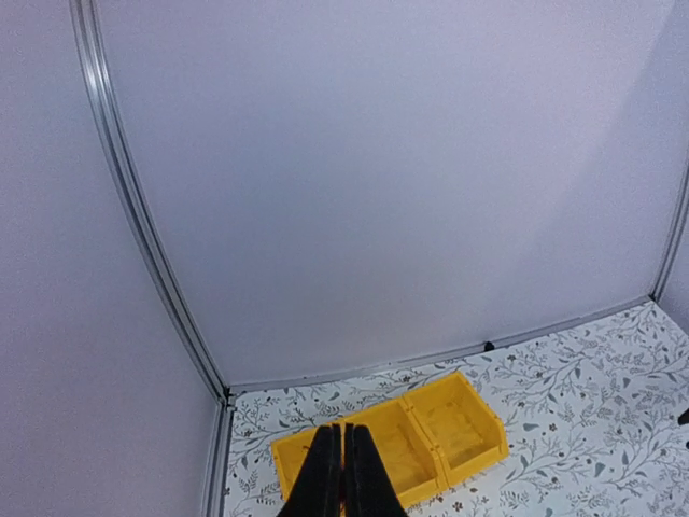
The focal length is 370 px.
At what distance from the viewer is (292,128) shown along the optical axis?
52.5 cm

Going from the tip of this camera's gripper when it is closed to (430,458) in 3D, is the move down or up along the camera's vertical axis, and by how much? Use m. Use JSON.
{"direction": "down", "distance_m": 0.267}

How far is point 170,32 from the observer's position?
1.413 feet

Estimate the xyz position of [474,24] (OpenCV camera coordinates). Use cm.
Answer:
(20.2, -34.9, 45.9)

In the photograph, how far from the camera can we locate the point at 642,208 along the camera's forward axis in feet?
2.132

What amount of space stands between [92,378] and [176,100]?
1.346 ft

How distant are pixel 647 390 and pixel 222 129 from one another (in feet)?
3.116

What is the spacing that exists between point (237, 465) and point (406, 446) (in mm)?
314

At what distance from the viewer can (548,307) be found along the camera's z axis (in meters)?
0.759

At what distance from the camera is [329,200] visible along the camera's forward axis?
588mm

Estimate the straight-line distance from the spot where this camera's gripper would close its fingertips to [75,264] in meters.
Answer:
0.453

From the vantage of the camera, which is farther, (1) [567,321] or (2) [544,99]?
(1) [567,321]

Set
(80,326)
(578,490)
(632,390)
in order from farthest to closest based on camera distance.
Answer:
(632,390), (578,490), (80,326)

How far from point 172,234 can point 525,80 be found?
65.1cm

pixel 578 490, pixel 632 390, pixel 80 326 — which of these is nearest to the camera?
pixel 80 326

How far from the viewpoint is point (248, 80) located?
482mm

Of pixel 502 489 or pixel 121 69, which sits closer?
pixel 121 69

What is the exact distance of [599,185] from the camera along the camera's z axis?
2.012 ft

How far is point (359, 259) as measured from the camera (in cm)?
64.6

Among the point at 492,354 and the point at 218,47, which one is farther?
the point at 492,354

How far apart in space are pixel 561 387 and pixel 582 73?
1.983 ft

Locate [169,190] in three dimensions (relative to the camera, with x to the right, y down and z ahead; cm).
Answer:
(-28.1, -10.4, 55.0)

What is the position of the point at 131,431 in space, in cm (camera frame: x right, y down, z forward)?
(-30.3, 25.7, 43.0)

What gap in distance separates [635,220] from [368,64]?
0.699m

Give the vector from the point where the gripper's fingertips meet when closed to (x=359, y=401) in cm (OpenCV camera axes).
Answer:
(3.5, 24.4, 60.2)

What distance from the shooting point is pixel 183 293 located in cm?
65.0

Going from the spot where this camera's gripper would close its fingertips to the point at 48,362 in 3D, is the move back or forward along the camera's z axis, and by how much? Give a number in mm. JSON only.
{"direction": "forward", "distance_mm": 211}
